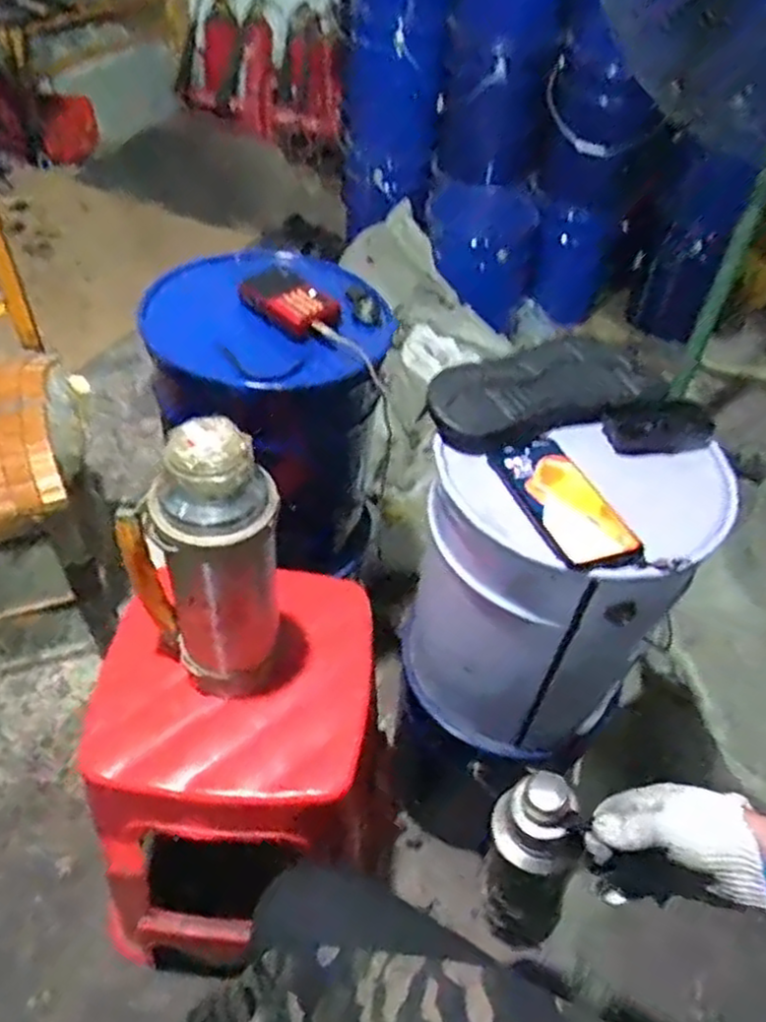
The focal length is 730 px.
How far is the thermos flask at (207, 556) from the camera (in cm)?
70.8
